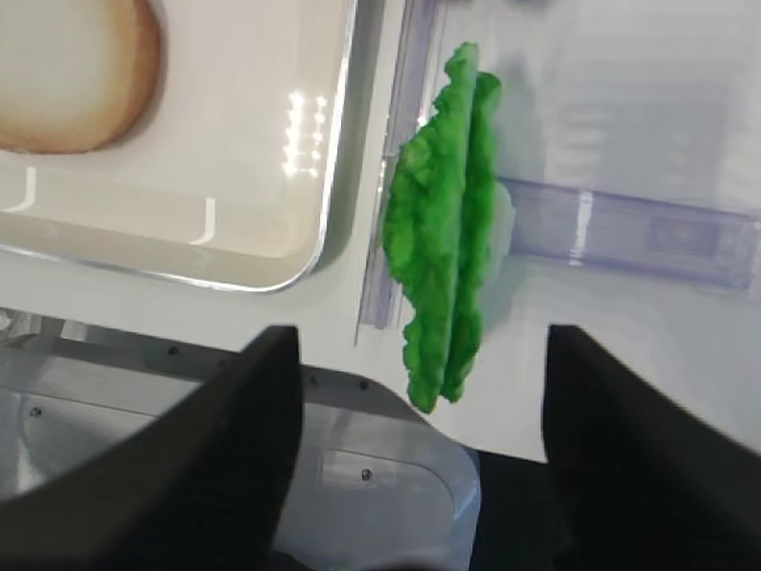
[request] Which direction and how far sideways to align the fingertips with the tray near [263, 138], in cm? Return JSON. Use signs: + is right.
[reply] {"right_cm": -7.0}
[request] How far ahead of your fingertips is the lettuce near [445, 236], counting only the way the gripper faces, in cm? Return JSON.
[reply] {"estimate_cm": 4.5}
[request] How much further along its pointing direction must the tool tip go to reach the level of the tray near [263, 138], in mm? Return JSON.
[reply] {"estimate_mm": 179}
